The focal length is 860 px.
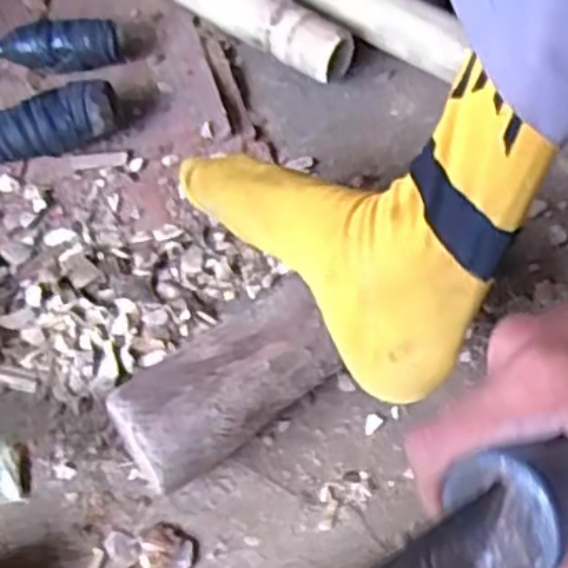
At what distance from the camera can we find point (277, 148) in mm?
654

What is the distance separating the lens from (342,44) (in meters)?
0.647

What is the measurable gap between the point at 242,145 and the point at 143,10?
163 millimetres

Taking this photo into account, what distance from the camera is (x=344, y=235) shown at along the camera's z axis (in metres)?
0.459

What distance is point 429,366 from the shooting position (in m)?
0.460

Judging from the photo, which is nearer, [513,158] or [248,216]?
[513,158]

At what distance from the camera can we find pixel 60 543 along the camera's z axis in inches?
19.78

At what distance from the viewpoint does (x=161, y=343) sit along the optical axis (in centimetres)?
56.2

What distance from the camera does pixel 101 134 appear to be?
24.71 inches

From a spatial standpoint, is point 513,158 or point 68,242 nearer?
point 513,158

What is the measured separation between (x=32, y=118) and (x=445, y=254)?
0.336 metres

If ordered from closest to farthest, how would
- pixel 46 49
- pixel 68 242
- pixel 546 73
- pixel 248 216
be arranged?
pixel 546 73
pixel 248 216
pixel 68 242
pixel 46 49

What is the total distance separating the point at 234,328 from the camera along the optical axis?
1.680 feet

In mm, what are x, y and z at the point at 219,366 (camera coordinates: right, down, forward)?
(-37, 48, 493)

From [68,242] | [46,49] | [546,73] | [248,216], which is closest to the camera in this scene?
[546,73]

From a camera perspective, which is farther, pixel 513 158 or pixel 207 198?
pixel 207 198

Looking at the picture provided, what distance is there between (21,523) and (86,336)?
122 mm

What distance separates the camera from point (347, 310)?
45.7cm

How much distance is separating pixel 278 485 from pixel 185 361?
0.320ft

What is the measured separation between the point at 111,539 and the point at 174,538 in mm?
37

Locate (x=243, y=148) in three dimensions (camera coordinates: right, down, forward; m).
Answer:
(-0.029, -0.099, 0.643)

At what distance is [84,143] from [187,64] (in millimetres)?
103

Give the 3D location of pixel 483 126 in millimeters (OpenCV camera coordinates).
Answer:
(96, -75, 416)
